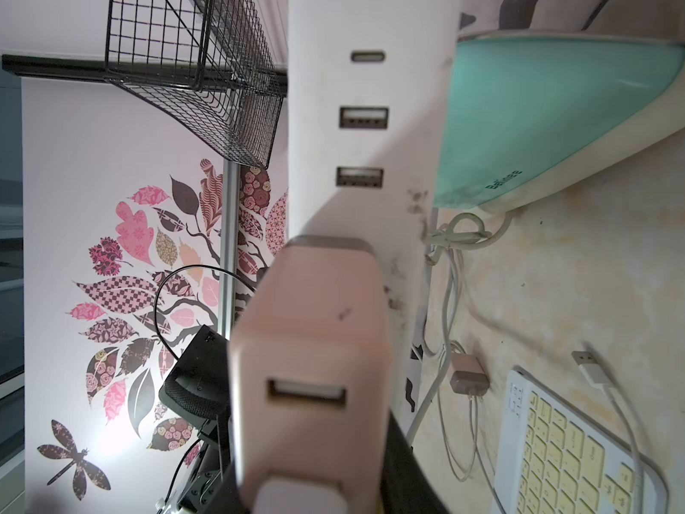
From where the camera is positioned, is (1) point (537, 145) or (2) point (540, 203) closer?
(1) point (537, 145)

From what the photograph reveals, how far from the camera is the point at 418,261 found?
92 mm

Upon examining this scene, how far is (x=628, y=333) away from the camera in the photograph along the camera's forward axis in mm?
233

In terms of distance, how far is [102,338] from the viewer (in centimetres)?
64.1

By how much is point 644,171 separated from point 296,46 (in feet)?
0.91

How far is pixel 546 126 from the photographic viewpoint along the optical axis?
0.701ft

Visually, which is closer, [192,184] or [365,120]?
[365,120]

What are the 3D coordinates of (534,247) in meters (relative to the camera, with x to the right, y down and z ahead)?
(0.206, -0.011, 0.333)

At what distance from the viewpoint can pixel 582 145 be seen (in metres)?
0.23

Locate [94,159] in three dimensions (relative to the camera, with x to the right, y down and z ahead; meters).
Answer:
(-0.560, -0.205, 0.592)

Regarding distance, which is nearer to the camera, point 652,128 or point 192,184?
point 652,128

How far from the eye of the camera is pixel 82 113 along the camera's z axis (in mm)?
577

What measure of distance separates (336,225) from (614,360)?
270 millimetres

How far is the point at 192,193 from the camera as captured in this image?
0.62 meters

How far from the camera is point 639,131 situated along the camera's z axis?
205 millimetres

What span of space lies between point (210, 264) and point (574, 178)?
634 mm

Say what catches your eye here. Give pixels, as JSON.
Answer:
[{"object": "pink USB charger block", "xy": [312, 329]}]

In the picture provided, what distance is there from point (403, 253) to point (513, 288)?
0.33 meters
